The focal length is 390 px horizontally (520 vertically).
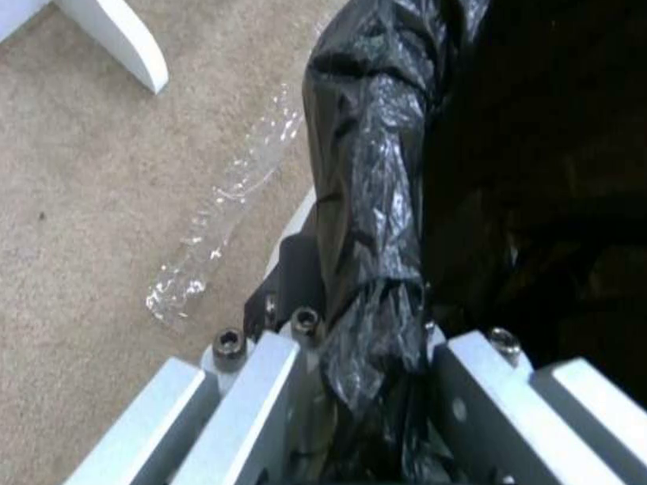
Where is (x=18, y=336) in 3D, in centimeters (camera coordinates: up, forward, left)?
(-6.4, 33.1, 27.4)

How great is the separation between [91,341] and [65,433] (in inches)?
2.40

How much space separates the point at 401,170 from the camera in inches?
3.80

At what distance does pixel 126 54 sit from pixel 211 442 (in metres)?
0.451

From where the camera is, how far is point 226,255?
417mm

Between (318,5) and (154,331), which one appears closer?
(154,331)

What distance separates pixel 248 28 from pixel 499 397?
0.522 m

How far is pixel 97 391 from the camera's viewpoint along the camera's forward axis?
1.119 ft

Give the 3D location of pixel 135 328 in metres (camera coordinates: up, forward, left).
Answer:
(-0.063, 0.366, 0.183)

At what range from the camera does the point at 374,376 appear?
84 mm

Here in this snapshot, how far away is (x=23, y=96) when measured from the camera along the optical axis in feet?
1.279

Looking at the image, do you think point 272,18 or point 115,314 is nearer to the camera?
point 115,314

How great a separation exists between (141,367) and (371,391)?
337mm

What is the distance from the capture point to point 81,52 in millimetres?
426

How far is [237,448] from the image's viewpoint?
66 mm

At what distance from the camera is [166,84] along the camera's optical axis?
0.451 metres

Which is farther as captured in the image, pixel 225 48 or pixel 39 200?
pixel 225 48
